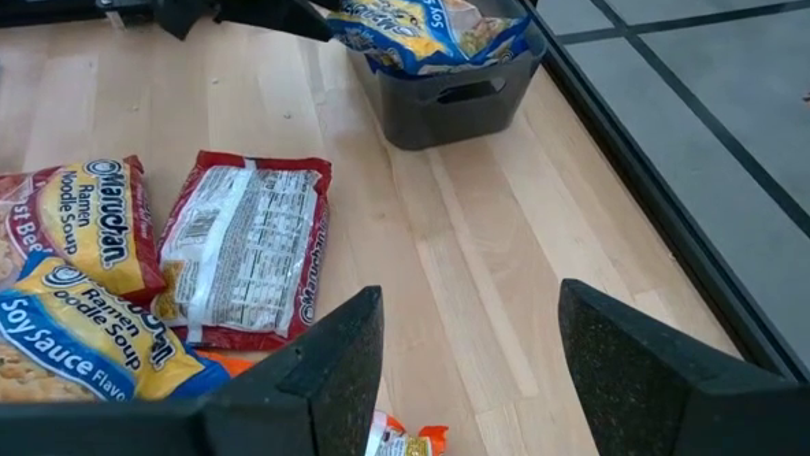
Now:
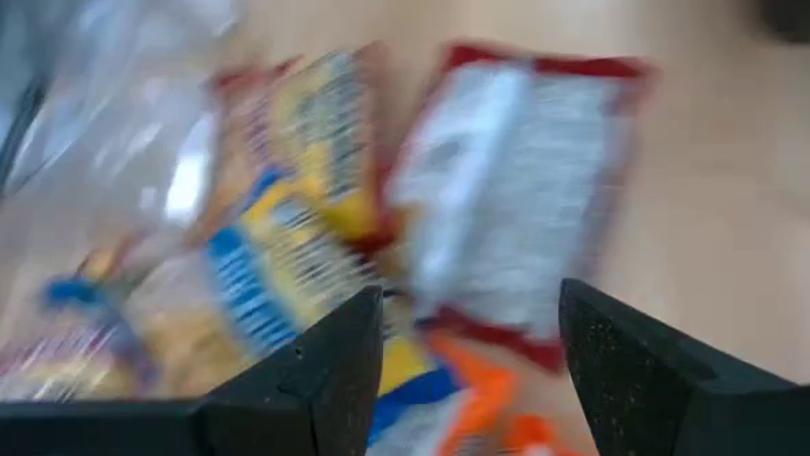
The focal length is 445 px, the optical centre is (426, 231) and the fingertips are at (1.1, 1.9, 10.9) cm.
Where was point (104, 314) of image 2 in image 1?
out of view
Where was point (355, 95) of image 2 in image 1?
[116, 192]
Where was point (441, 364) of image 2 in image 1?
[210, 364]
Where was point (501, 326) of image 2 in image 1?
[254, 329]
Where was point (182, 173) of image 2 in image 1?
out of view
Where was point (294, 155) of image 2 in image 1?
[64, 237]
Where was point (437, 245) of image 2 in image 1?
[196, 287]
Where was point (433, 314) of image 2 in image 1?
[200, 332]
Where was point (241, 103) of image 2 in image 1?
[0, 203]
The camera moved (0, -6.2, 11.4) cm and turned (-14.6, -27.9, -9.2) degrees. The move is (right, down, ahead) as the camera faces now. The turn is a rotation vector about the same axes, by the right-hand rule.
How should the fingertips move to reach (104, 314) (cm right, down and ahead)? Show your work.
In image 1: out of view, so can't triangulate
Depth by eye ≈ 24.8 cm
Right of the camera ≈ -18.2 cm
Down from the camera ≈ 4.7 cm
Offset = (right, down, depth) - fingertips = (-18.2, 4.7, 24.8) - (1.1, 1.9, 10.9) = (-19.3, 2.8, 13.9) cm
Would closing now pinch that exact spot? no
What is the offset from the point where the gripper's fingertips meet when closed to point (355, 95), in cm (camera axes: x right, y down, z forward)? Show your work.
In image 1: (116, 192)
Lens distortion: small
Corrected for the turn = (116, 192) rotated by (14.6, 27.9, 9.2) degrees = (379, 61)
Parallax in y = 61 - 95 = -34 px
Pixels from centre = 61 - 231 = -170 px
Depth = (focal length · move down - pixels from centre · move ahead) / parallax = (445 · (-6.2) - (-170) · 11.4) / (-34) = (-2759 - (-1938)) / (-34) = -821 / (-34) = 24.1 cm
Right of the camera = (x - centre x) · depth / focal length = (355 - 426) · 24.1 / 445 = -3.8 cm
Down from the camera = (y - centre y) · depth / focal length = (95 - 231) · 24.1 / 445 = -7.4 cm
Offset = (right, down, depth) - fingertips = (-3.8, -7.4, 24.1) - (1.1, 1.9, 10.9) = (-4.9, -9.3, 13.2) cm
Would closing now pinch that exact spot? no
